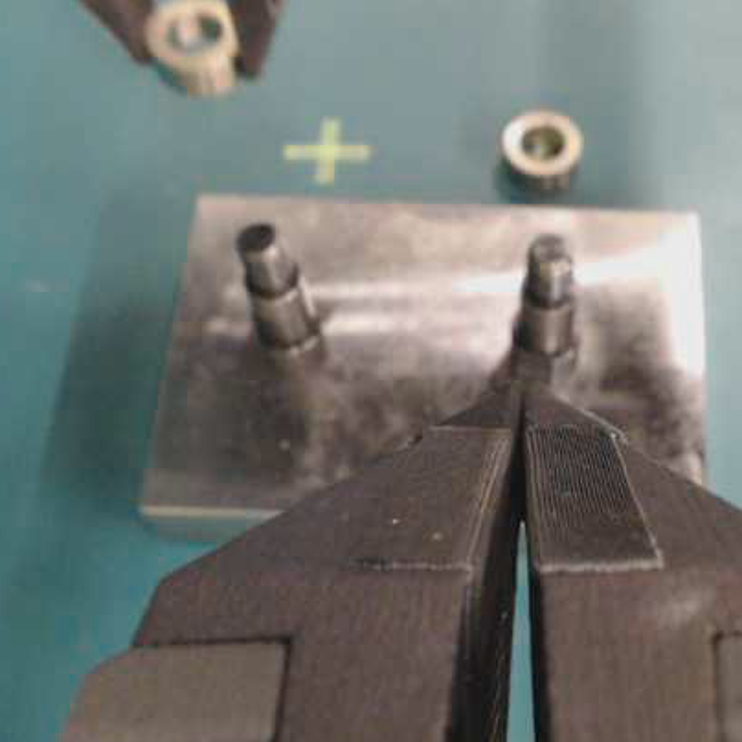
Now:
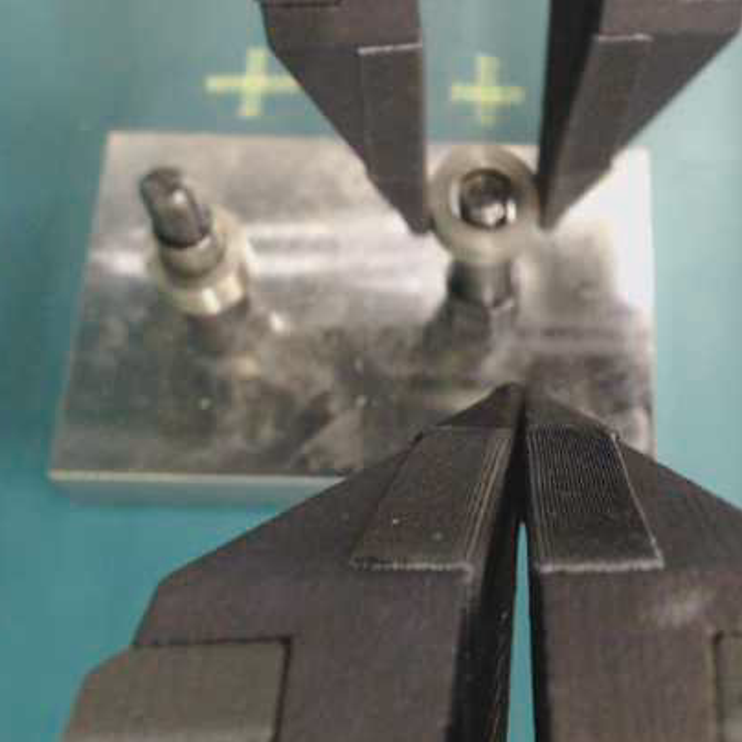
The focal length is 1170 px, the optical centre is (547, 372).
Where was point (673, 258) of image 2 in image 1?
[721, 315]
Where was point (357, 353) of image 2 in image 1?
[427, 399]
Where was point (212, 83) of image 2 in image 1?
[289, 153]
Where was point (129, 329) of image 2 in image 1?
[216, 376]
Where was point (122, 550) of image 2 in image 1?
hidden
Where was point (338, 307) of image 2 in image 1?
[410, 357]
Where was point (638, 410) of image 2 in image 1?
[691, 455]
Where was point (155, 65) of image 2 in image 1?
[237, 135]
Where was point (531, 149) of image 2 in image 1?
[587, 211]
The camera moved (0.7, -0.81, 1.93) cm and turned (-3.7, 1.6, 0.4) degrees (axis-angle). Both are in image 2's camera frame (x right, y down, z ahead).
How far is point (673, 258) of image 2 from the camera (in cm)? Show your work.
In image 1: (721, 315)
Lens distortion: small
Corrected for the turn = (721, 315) rotated by (3.7, -1.6, -0.4) degrees = (688, 238)
Parallax in y = 238 - 258 = -20 px
Pixels from centre = 238 - 372 = -134 px
Depth = (focal length * move down - pixels from centre * move ahead) / parallax = (1170 * (-0.81) - (-134) * 1.93) / (-20) = (-947.7 - (-258.62)) / (-20) = -689.08 / (-20) = 34.5 cm
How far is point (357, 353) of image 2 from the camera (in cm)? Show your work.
In image 1: (427, 399)
Lens distortion: small
Corrected for the turn = (427, 399) rotated by (3.7, -1.6, -0.4) degrees = (394, 324)
Parallax in x = 394 - 357 = 37 px
Pixels from centre = 394 - 547 = -153 px
Depth = (focal length * move right - pixels from centre * move ahead) / parallax = (1170 * 0.7 - (-153) * 1.93) / 37 = (819 - (-295.29)) / 37 = 1114.29 / 37 = 30.1 cm
